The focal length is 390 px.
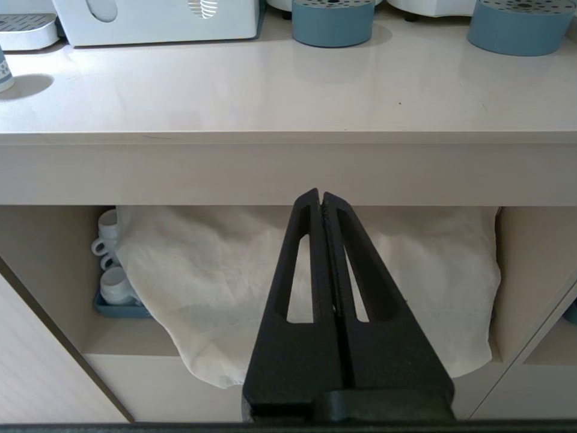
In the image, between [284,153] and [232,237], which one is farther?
[232,237]

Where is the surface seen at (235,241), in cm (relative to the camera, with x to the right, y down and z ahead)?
(-9.3, 4.4, 69.7)

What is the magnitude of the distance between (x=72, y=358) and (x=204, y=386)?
263 mm

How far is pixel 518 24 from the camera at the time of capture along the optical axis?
0.48 m

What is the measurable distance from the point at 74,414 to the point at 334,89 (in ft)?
3.15

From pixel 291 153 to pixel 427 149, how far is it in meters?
0.14

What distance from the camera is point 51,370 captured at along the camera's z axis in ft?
2.50

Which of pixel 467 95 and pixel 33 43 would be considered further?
pixel 33 43

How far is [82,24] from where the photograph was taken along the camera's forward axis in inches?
21.63

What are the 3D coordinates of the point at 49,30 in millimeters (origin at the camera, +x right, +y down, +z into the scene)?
(-344, -268, 564)

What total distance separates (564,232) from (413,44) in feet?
1.10

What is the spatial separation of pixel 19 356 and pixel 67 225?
0.877ft

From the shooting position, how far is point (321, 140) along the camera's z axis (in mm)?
389

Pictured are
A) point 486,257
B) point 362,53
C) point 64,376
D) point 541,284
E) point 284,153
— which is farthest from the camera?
point 64,376

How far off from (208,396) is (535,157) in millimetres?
777

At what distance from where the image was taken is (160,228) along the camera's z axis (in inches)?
28.35

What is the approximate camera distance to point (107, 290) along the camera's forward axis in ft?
2.51

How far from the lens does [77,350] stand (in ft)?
2.41

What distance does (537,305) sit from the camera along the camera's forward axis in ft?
2.00

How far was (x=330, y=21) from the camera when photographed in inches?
20.60

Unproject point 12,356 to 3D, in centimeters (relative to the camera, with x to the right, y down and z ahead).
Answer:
(-51.5, 26.2, 72.5)

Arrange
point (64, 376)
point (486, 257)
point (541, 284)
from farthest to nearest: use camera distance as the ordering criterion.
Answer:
1. point (64, 376)
2. point (486, 257)
3. point (541, 284)

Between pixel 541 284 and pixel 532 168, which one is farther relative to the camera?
pixel 541 284
